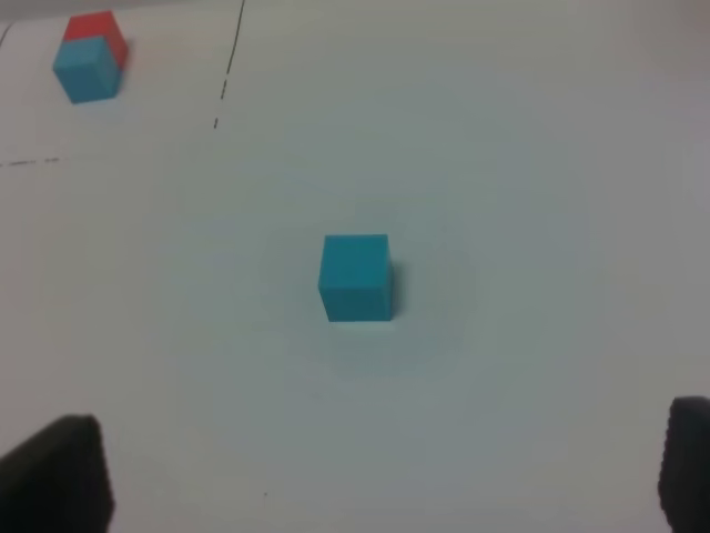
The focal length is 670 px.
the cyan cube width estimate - 0.044 metres.
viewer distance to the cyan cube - 0.404 metres.
